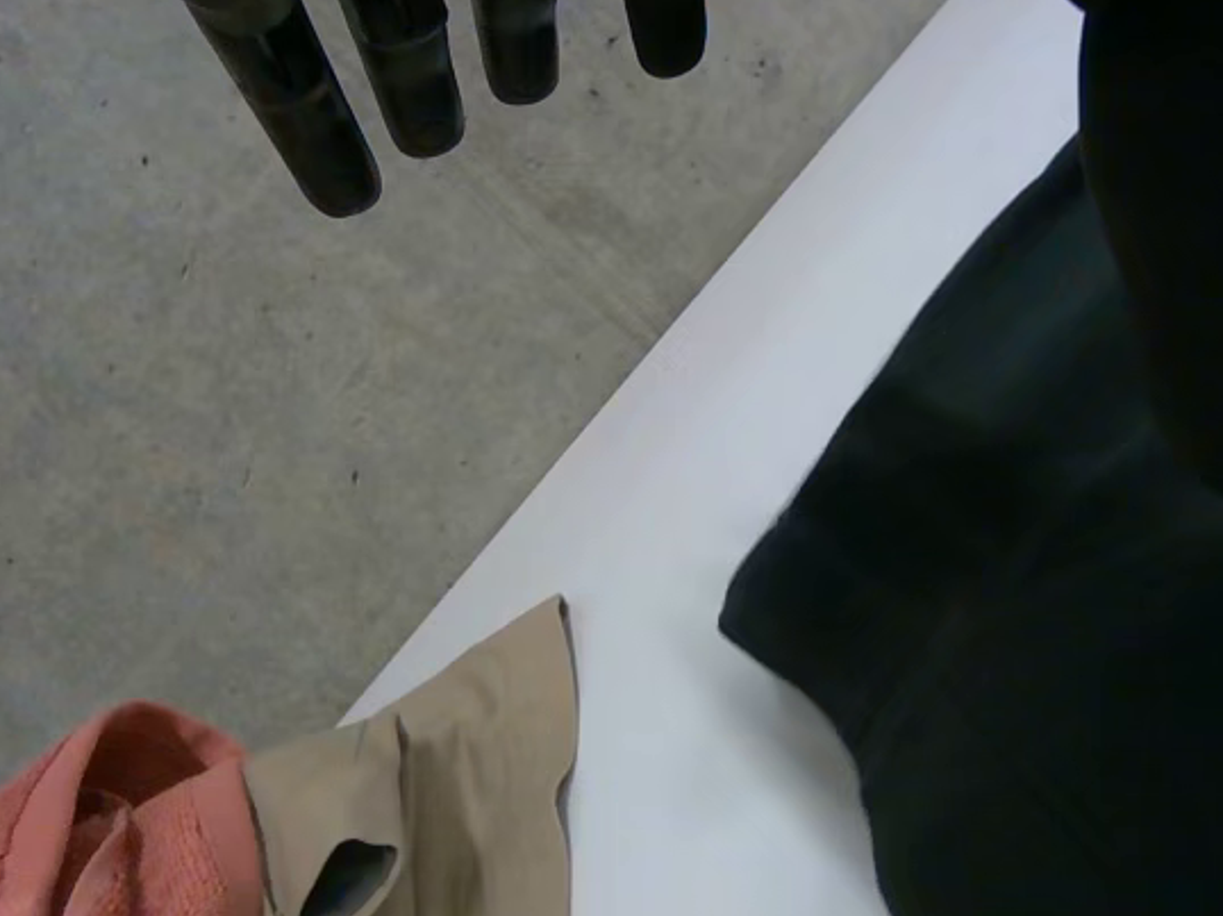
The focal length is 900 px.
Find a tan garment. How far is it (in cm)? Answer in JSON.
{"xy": [385, 871], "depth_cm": 27.4}
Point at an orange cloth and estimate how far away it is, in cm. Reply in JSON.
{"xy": [117, 848], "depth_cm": 26.9}
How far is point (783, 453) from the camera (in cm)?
37.5
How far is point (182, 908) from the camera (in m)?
0.249
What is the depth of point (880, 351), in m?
0.372
